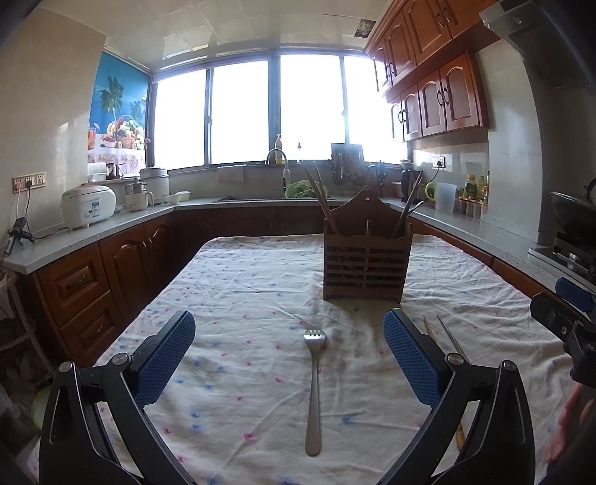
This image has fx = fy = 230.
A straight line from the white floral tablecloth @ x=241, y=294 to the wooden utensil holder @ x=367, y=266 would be 0.22 meters long.
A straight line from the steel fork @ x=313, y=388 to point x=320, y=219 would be 1.25 meters long.
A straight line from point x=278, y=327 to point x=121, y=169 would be 2.09 meters long.
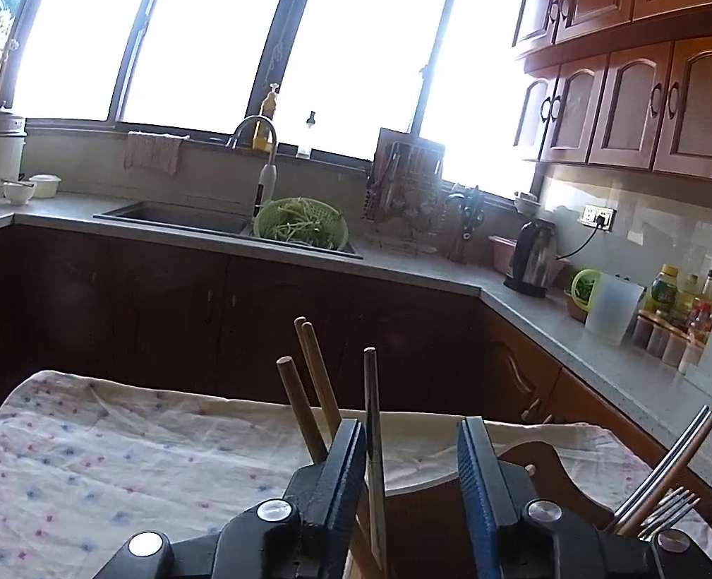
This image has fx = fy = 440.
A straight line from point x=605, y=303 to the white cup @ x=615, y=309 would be 0.03 meters long.
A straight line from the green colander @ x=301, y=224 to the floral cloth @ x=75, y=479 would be 1.16 meters long.
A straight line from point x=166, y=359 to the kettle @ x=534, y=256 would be 1.16 meters long.
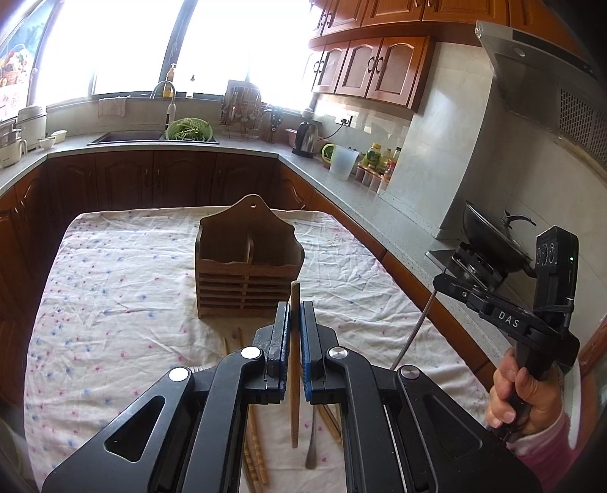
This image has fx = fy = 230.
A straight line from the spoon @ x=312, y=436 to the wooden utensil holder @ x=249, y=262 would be 0.25 meters long.
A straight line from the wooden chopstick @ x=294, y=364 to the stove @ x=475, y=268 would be 0.76 meters long.
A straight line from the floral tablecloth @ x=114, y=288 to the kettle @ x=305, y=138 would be 1.36 meters long.
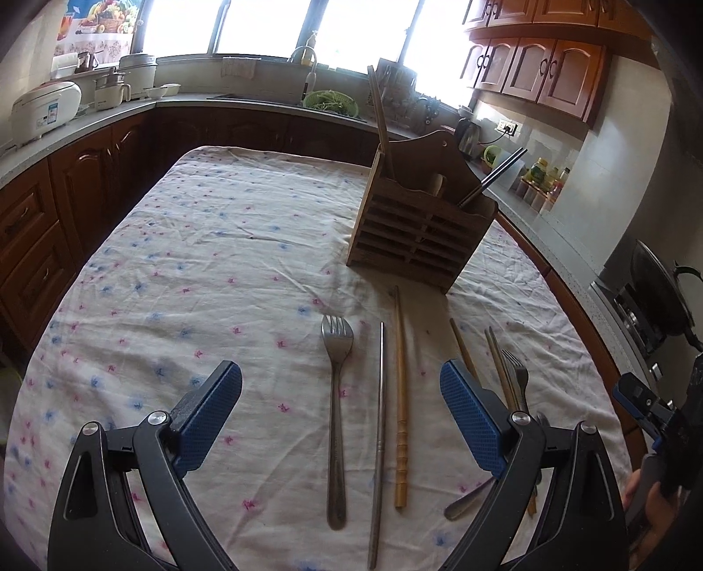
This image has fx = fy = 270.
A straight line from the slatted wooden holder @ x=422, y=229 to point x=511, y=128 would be 1.66 meters long.
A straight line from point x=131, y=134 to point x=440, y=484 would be 1.44 meters long.
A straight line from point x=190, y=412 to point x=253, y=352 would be 0.14 meters long.
